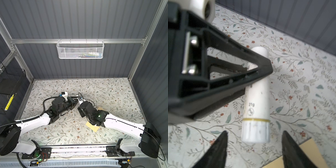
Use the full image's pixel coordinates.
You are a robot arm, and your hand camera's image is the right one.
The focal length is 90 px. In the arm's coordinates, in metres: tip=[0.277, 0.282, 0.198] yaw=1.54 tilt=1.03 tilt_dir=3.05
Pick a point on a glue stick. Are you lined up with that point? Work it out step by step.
Glue stick: pixel (256, 102)
Spot straight below the gripper: (254, 135)
Gap right in the picture ≈ -0.001 m
Gap up in the picture ≈ 0.022 m
Picture right, in the arm's axes = (cos(yaw), sin(yaw)) = (cos(1.54), sin(1.54)) = (0.031, 1.000)
Picture up, in the arm's axes = (-sin(yaw), cos(yaw)) = (-1.000, 0.031)
Move = gap right · picture right + gap up · picture up = -0.001 · (0.031, 1.000) + 0.022 · (-1.000, 0.031) = (-0.022, 0.000) m
Goal = tip + move = (0.277, 0.282) + (-0.022, 0.000) = (0.255, 0.282) m
Length of the move = √((-0.022)² + 0.000²) = 0.022 m
Lined up (within 0.02 m)? 0.022 ≥ 0.02, so no
